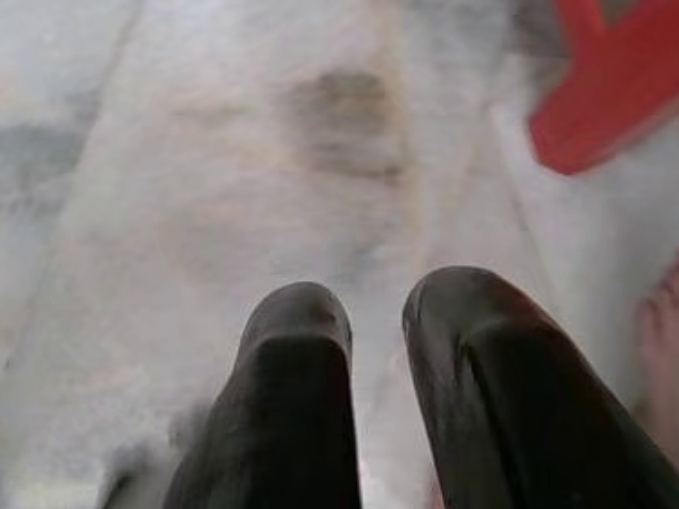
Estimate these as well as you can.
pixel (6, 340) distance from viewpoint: 0.62 metres
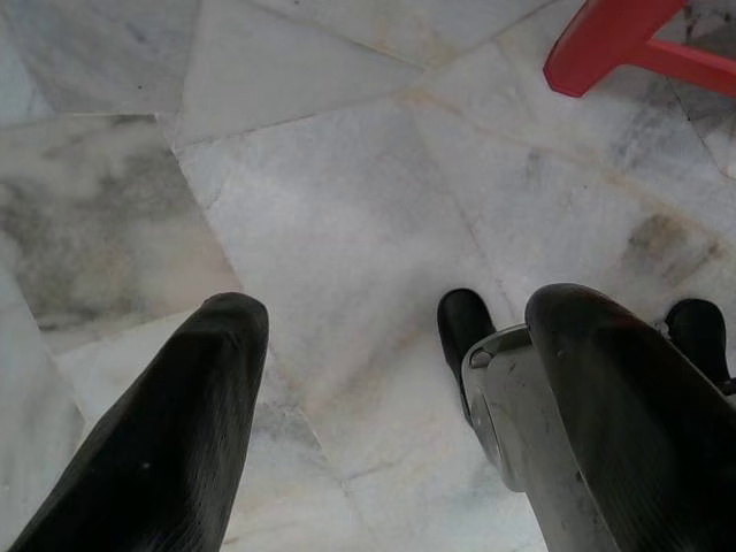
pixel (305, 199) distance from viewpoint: 0.65 metres
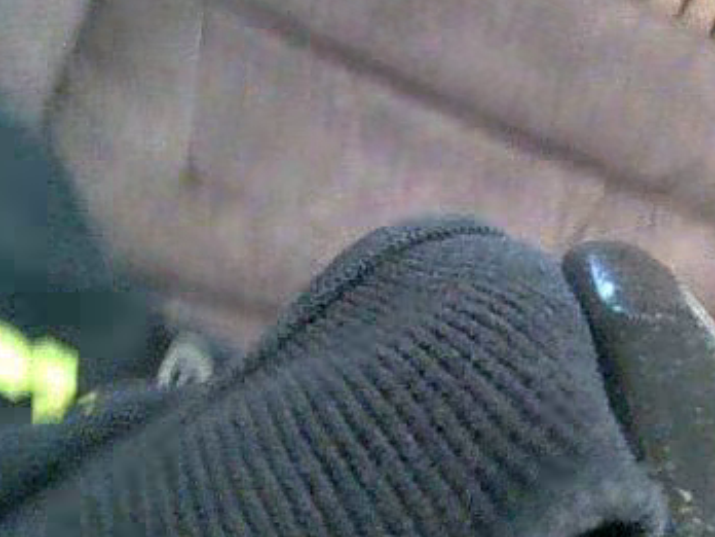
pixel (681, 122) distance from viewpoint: 1.00 metres
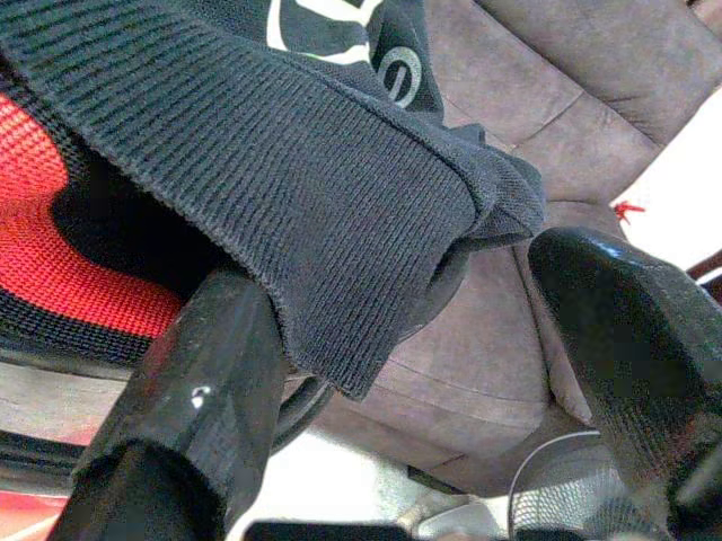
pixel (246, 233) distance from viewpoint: 0.07 metres
